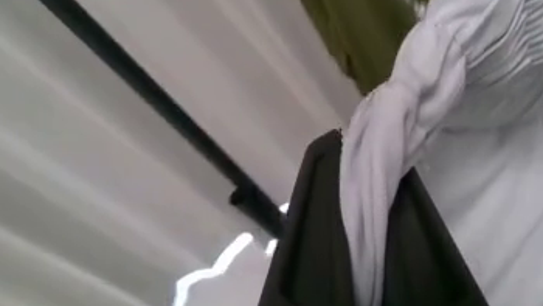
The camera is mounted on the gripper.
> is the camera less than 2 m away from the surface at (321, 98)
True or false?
True.
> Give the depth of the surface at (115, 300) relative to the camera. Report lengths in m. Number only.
1.51
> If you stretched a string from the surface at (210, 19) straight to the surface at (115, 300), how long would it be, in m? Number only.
0.88
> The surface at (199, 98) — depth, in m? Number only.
1.26
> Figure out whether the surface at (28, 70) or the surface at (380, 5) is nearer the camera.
surface at (380, 5)
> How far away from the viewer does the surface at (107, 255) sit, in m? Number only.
1.42
